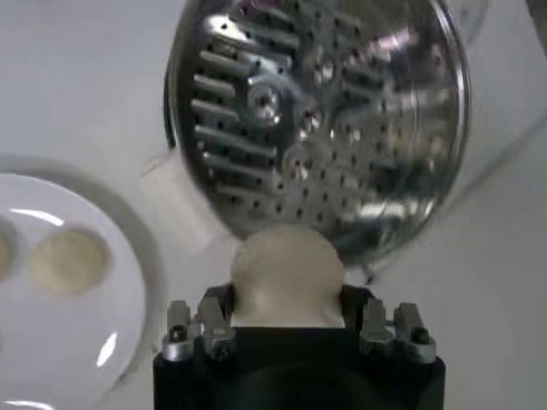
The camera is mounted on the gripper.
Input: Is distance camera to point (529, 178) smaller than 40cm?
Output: no
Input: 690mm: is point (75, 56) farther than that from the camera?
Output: no
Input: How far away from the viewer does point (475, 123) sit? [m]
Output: 0.627m
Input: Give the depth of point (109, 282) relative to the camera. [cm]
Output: 46.8cm
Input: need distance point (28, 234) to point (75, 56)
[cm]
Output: 22.1cm
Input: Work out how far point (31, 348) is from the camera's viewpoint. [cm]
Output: 45.0cm
